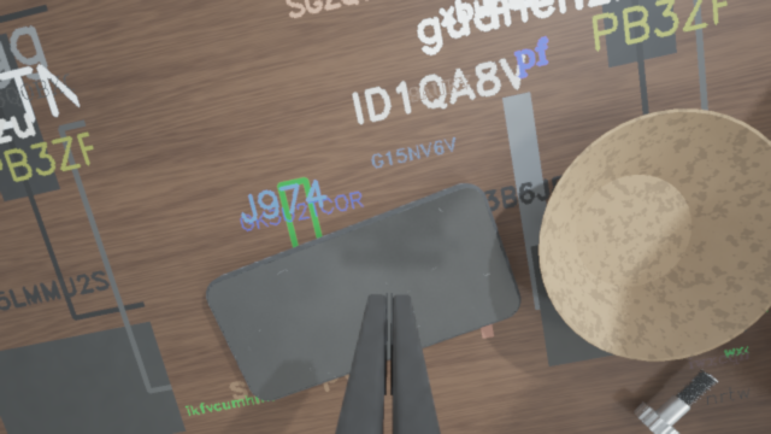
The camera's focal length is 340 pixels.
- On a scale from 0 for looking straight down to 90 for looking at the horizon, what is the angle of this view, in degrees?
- 9°
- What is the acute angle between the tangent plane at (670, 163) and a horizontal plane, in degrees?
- 39°
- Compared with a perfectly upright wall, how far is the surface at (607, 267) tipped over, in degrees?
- 90°
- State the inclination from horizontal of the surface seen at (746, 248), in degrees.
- 40°
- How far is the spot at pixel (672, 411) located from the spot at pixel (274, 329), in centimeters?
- 20.2 centimetres
